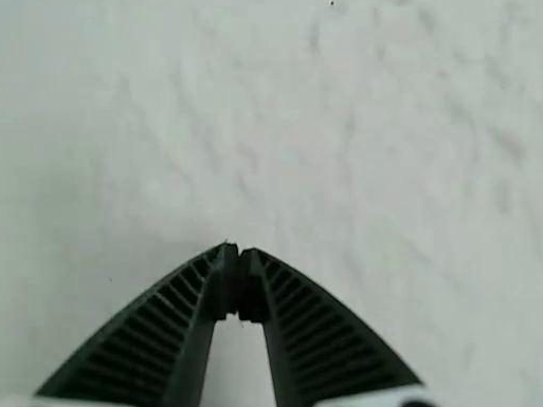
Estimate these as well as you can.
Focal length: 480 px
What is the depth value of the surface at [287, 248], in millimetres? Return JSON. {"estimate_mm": 183}
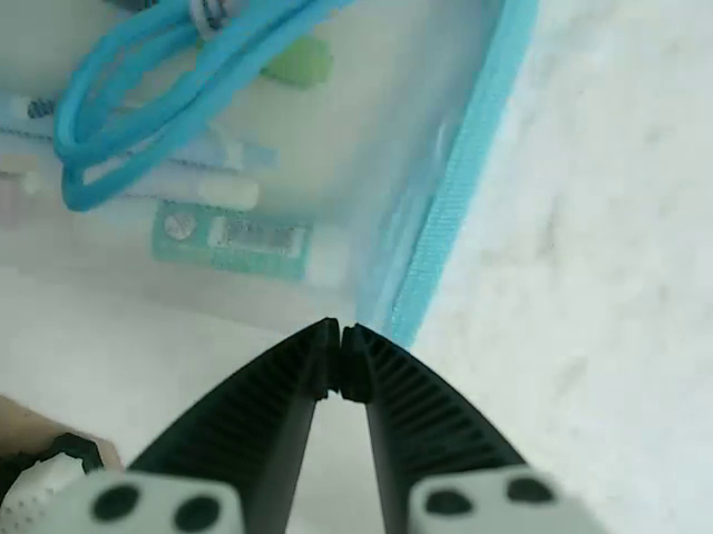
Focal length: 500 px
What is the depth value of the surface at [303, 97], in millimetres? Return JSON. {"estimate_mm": 154}
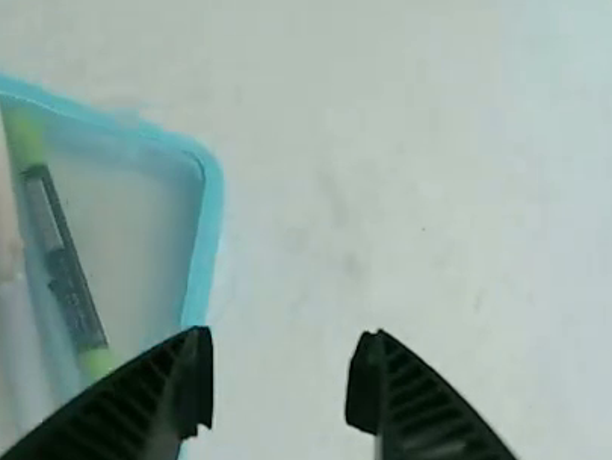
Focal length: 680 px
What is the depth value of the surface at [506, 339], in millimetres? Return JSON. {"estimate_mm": 311}
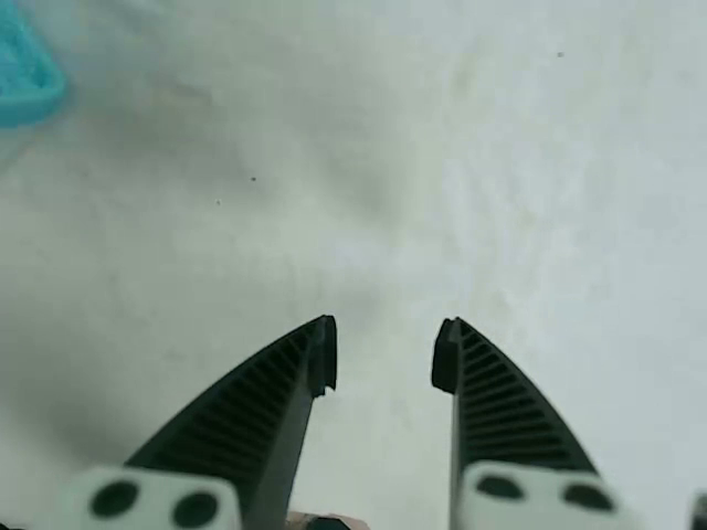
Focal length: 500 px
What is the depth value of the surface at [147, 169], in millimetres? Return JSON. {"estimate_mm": 143}
